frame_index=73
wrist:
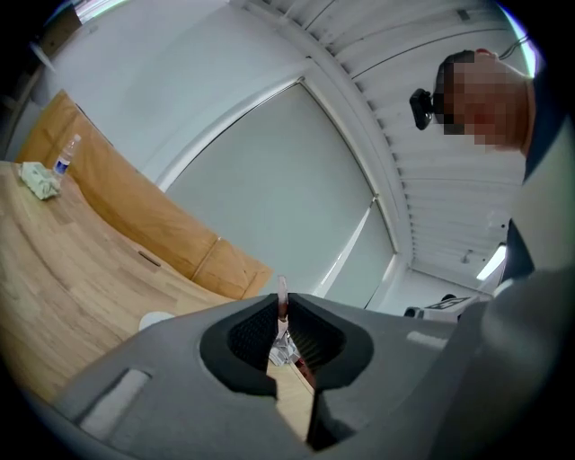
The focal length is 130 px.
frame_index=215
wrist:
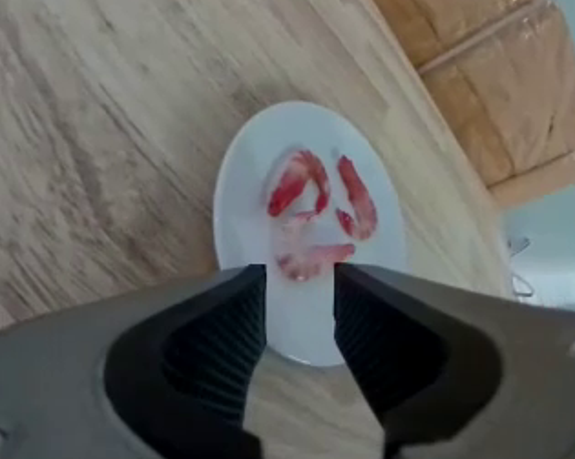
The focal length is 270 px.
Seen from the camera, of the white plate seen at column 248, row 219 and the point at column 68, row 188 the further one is the white plate seen at column 248, row 219.
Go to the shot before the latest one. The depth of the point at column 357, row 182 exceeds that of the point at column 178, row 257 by 38.1 inches.
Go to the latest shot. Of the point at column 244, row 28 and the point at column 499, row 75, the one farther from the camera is the point at column 499, row 75.
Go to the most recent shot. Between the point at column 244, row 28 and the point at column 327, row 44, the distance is 3.8 inches.
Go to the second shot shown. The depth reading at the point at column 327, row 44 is 8.3 inches.
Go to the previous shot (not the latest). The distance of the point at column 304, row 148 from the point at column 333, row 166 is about 15.4 inches.
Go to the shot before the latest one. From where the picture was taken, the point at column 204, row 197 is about 30.6 inches away.
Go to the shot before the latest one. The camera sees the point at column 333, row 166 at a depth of 51.5 inches.
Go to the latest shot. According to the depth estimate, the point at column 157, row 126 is 4.6 inches from the camera.
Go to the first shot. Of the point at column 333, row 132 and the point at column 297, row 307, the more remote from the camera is the point at column 333, row 132.
